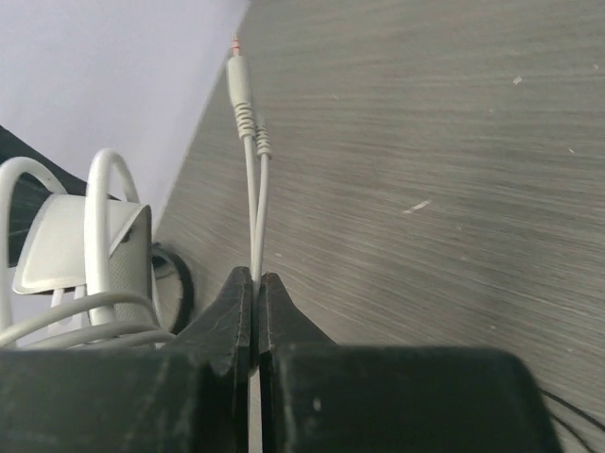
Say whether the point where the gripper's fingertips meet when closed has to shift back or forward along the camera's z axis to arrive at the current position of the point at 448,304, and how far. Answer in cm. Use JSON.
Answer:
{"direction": "forward", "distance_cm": 17.0}

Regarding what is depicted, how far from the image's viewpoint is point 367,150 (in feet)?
1.36

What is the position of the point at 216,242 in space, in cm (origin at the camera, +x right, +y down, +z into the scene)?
(-11.3, 2.1, 53.2)

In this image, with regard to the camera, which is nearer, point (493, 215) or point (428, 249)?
point (493, 215)

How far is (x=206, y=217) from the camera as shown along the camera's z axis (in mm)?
565

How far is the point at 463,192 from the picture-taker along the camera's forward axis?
338mm

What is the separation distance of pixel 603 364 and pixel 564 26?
24.5 cm

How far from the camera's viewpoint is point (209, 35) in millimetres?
727

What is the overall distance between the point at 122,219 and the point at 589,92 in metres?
0.32

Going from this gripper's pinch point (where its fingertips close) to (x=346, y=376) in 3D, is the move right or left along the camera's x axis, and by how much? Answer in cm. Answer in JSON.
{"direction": "right", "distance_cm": 2.0}

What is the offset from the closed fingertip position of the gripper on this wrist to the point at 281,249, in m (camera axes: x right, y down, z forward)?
(-0.007, 0.006, 0.303)

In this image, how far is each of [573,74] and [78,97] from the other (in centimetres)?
62.1

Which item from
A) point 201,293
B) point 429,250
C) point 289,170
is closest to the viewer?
point 429,250

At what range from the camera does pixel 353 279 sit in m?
0.38

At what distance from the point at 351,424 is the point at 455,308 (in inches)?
12.14

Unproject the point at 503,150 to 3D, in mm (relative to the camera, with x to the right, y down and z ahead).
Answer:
(153, -58, 328)

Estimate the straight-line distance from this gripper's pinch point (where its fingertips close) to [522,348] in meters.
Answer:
0.22

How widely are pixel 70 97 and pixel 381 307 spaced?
1.820 feet

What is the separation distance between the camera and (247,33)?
64.5 centimetres

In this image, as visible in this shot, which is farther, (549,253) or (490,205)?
(490,205)

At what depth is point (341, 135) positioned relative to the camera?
1.458 ft

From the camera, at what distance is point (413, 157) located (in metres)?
0.38

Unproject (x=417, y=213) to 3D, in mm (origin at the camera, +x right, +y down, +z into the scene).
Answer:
(97, -11, 359)

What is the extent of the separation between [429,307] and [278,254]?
7.07 inches

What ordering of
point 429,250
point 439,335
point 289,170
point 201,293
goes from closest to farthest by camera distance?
point 439,335 < point 429,250 < point 289,170 < point 201,293

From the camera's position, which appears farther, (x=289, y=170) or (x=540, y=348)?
(x=289, y=170)

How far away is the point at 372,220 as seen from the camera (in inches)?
15.16
